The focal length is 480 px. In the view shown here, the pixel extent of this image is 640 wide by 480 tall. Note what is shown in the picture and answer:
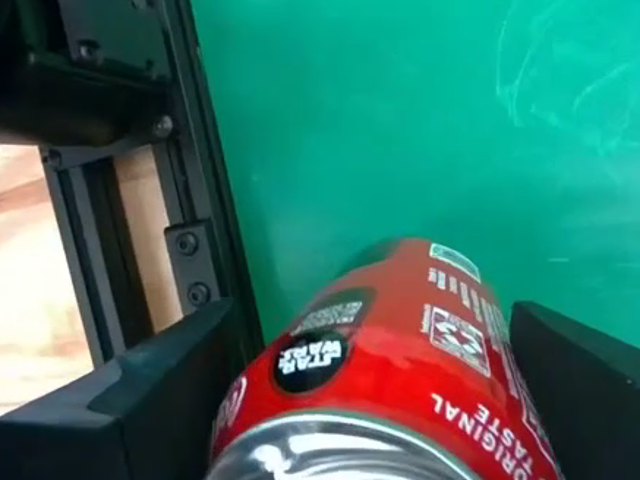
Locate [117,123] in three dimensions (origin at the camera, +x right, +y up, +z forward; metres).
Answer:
(-0.075, 0.044, 0.178)

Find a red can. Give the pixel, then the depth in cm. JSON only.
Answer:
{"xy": [393, 372], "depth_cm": 7.3}

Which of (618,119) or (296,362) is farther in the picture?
(618,119)

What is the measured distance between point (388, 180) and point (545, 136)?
0.056 m

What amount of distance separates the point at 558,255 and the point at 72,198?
0.192m

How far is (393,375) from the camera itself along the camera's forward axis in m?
0.072

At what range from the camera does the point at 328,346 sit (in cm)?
8.0

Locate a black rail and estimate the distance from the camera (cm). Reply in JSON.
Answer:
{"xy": [202, 220], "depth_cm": 17.8}

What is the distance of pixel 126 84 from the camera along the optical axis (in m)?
0.161

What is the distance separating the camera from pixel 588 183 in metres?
0.159

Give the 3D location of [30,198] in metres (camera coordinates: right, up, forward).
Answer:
(-0.133, 0.019, 0.220)

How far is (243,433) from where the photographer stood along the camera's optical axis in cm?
7.2

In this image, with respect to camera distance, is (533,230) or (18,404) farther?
(18,404)

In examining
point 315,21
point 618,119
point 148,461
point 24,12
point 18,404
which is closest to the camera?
point 148,461

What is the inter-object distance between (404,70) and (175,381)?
0.458 ft

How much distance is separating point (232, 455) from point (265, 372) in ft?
0.047

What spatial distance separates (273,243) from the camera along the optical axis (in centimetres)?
19.6

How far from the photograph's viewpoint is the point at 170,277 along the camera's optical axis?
8.16 inches

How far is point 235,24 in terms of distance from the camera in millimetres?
185
